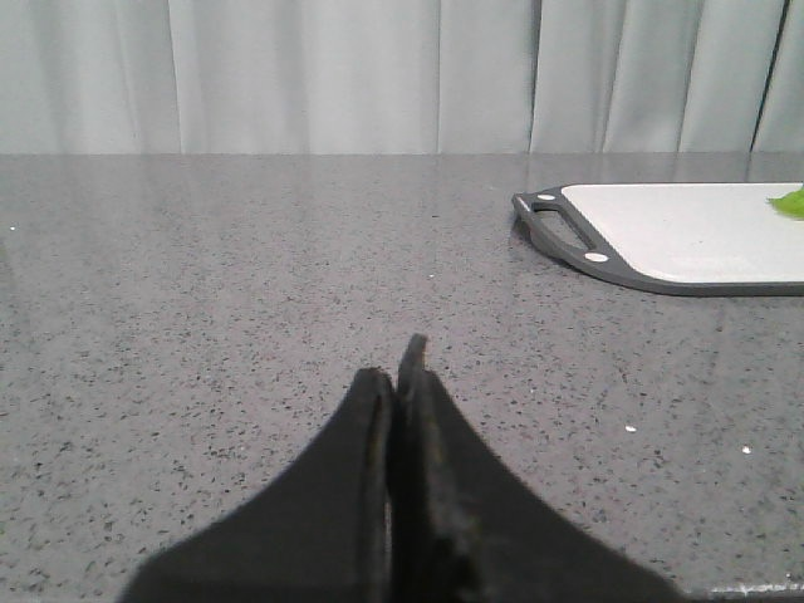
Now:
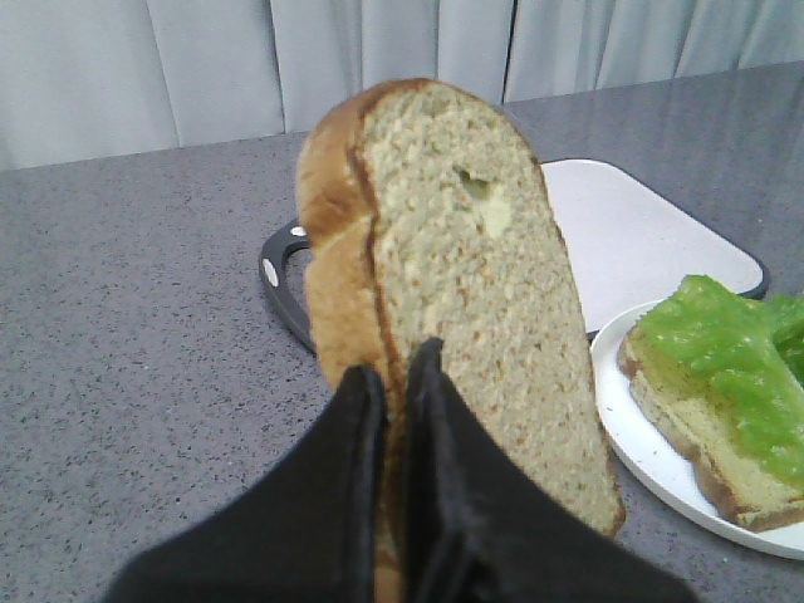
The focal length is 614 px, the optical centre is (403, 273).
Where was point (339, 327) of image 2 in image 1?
out of view
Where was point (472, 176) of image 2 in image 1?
out of view
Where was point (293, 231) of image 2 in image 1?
[539, 196]
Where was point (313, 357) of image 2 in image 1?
[559, 265]
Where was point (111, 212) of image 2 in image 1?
[382, 180]
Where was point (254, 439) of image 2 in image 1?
[506, 299]
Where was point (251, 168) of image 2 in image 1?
[498, 169]
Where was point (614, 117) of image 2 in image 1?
out of view
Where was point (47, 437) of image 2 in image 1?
[335, 274]
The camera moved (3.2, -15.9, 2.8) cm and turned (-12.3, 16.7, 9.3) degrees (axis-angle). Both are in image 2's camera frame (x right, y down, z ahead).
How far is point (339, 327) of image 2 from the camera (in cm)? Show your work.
In image 1: out of view, so can't triangulate
Depth ≈ 12.6 cm
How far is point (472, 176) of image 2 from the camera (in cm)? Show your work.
In image 1: out of view, so can't triangulate
Depth ≈ 15.7 cm
